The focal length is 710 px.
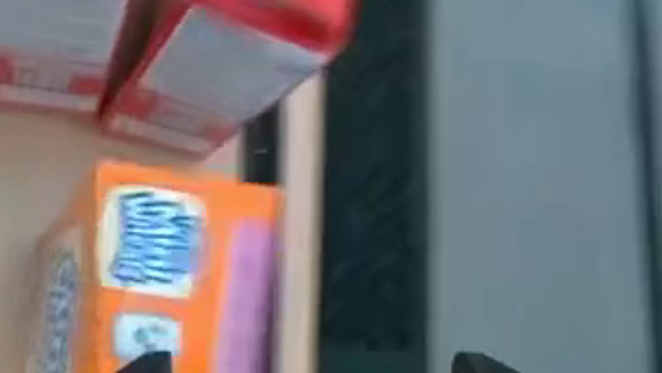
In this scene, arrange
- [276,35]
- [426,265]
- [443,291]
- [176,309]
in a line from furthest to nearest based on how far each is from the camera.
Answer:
[443,291]
[426,265]
[276,35]
[176,309]

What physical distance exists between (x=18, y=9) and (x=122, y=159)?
3.88 inches

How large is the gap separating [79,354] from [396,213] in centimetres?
57.9

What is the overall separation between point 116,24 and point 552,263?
1560 mm

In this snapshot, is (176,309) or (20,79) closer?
(176,309)

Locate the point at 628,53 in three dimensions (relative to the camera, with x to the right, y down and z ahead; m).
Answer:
(0.726, -0.323, 1.888)

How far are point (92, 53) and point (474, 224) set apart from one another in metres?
1.402

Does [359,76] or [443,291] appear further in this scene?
[443,291]

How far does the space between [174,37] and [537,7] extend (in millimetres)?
1709

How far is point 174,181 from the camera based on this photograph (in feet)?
0.491

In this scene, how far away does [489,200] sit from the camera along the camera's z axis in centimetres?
157.9

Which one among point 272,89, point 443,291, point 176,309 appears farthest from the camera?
point 443,291

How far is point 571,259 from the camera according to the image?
1659mm

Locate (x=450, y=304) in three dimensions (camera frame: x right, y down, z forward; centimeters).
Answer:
(24.0, 24.5, 147.1)

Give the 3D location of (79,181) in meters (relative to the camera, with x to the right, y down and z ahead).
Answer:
(-0.094, -0.002, 0.256)

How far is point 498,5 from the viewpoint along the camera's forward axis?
1716 mm

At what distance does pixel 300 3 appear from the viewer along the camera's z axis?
0.572ft

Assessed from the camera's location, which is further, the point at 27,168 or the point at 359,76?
the point at 359,76

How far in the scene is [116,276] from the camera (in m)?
0.139

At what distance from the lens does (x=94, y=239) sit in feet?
0.469

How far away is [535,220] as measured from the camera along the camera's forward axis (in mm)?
1629

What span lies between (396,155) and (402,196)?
4.2 cm

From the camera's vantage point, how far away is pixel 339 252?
67.4 centimetres
